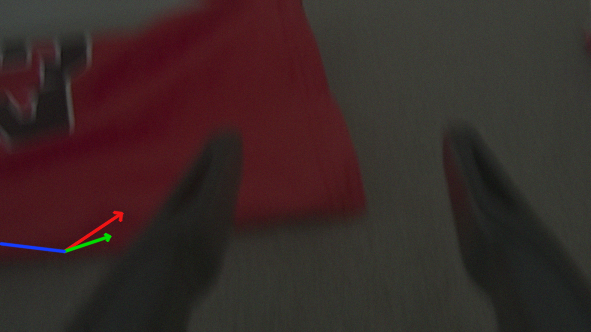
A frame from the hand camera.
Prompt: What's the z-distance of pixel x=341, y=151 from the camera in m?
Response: 0.226 m.

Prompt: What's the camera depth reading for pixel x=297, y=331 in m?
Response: 0.190 m.

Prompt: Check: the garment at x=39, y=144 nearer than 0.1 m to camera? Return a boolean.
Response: False

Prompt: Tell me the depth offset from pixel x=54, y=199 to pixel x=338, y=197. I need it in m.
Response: -0.036 m.

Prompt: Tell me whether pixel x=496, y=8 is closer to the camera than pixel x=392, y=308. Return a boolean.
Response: False

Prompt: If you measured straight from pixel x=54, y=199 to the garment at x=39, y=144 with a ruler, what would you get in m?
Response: 0.037 m.

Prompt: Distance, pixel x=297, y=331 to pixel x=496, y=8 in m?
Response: 0.306 m.

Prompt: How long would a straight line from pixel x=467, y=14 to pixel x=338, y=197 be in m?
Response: 0.234 m.

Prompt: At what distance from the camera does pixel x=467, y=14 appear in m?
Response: 0.369 m.

